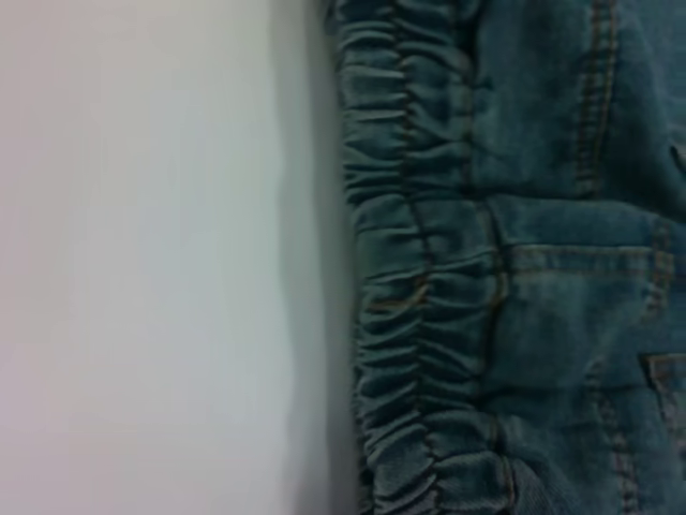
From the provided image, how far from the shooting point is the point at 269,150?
0.18 meters

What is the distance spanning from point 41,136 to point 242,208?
0.171 feet

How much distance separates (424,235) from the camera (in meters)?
0.20

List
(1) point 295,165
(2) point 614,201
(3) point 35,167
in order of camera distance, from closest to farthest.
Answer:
(3) point 35,167 → (1) point 295,165 → (2) point 614,201

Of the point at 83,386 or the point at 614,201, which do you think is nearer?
the point at 83,386

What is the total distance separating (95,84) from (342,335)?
0.311 feet

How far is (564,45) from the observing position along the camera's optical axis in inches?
8.80

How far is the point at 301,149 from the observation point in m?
0.19

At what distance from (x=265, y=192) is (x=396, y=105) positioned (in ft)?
0.17

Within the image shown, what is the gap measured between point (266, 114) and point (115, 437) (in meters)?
0.09

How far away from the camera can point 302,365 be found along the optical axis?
18.5 cm

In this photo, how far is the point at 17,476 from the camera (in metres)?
0.15

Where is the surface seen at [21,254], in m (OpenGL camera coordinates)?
(-0.071, 0.001, -0.150)

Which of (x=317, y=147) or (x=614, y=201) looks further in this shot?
(x=614, y=201)

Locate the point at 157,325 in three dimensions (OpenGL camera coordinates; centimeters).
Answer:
(-4.5, -1.6, -16.4)

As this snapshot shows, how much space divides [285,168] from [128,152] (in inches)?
1.73

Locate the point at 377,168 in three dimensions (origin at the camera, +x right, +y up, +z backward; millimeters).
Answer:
(13, 28, -199)

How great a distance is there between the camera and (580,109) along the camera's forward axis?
23.0 centimetres

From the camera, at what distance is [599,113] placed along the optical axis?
23.2cm

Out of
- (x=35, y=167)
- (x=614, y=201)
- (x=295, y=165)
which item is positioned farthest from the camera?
(x=614, y=201)

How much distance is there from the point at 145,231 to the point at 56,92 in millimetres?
38

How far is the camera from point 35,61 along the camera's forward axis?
0.509 feet

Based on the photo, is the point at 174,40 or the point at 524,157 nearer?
the point at 174,40
